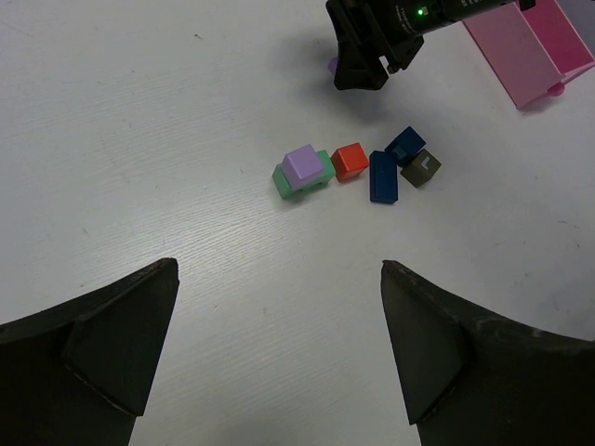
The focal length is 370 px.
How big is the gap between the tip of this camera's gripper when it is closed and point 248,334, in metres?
0.229

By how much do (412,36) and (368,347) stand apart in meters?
0.312

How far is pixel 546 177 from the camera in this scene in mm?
499

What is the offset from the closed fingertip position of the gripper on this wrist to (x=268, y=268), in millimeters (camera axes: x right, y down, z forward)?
(-18, 27, 229)

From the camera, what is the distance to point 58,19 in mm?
396

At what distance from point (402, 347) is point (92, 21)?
1.539ft

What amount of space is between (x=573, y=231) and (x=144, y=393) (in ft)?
1.854

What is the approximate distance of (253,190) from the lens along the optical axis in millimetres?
398

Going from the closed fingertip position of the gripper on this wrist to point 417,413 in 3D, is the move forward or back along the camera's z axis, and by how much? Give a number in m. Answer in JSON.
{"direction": "back", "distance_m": 0.043}

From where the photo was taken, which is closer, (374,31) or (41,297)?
(41,297)

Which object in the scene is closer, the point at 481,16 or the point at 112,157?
the point at 112,157

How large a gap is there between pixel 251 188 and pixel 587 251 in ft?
1.484

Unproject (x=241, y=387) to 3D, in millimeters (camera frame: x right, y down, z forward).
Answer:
(-46, 152, 343)

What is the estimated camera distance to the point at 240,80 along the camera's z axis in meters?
0.429

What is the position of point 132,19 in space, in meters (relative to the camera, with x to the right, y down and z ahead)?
(-0.183, -0.240, 0.417)

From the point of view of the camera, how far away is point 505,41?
49.7 centimetres

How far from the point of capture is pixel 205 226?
1.232ft

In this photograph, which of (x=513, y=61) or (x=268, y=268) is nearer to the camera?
(x=268, y=268)

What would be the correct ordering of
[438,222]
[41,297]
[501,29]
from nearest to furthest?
[41,297] → [438,222] → [501,29]

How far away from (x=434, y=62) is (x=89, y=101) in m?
0.443

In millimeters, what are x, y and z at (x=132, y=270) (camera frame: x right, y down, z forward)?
(-151, 42, 348)

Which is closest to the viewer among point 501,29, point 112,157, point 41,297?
point 41,297

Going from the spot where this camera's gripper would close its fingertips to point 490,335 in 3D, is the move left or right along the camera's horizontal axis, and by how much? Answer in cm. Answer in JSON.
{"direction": "right", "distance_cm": 4.5}

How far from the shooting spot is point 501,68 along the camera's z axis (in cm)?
51.6

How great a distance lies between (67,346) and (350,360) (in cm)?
33.5

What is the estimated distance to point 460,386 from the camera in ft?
0.262

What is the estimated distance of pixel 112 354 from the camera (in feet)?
0.316
